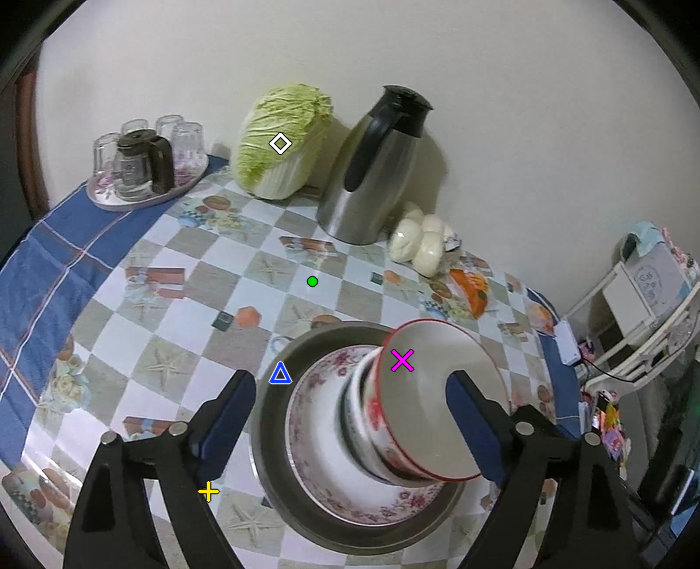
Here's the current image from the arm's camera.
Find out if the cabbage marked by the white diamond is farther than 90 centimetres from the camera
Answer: No.
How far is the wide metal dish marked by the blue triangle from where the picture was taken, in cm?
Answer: 21.7 centimetres.
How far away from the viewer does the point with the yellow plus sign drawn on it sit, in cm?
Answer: 17.7 centimetres.
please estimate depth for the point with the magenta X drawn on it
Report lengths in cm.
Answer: 16.1 centimetres.
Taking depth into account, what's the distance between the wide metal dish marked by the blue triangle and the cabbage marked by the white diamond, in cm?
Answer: 32.5 centimetres.
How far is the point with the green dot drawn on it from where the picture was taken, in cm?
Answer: 37.6 centimetres.
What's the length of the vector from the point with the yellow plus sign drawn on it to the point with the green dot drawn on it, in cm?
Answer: 29.6 centimetres.
